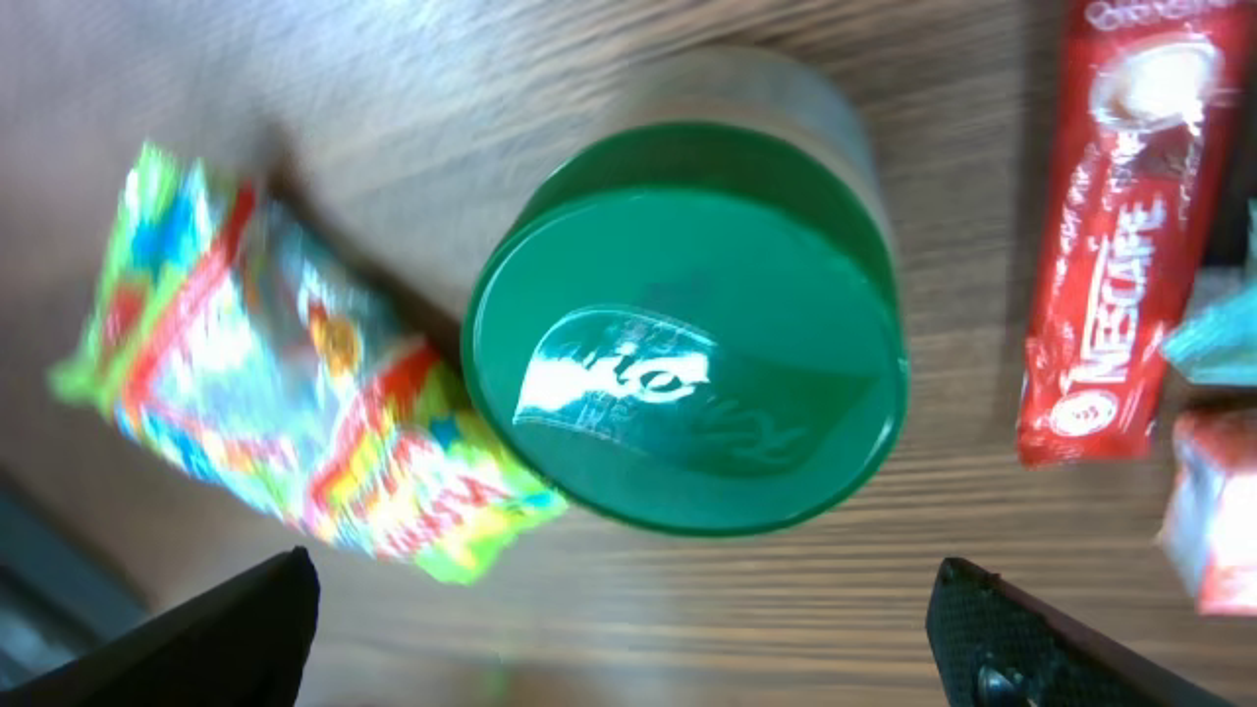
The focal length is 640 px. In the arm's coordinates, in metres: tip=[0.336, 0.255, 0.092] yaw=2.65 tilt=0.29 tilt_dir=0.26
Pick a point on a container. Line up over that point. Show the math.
Container: pixel (688, 356)
Spot straight below the gripper: (643, 501)
Error right in the image ≈ 0.005 m
Error up in the image ≈ 0.031 m
Image right, in the arm's axes = (cos(yaw), sin(yaw)) = (cos(2.65), sin(2.65)) = (-0.882, 0.472)
Image up, in the arm's axes = (-sin(yaw), cos(yaw)) = (-0.472, -0.882)
Move = error right × image right + error up × image up = 0.005 × (-0.882, 0.472) + 0.031 × (-0.472, -0.882) = (-0.019, -0.025) m
Target = tip + move = (0.336, 0.255) + (-0.019, -0.025) = (0.317, 0.230) m
Distance to move = √((-0.019)² + (-0.025)²) = 0.031 m
Lined up already (within 0.02 m)? 0.031 ≥ 0.02, so no
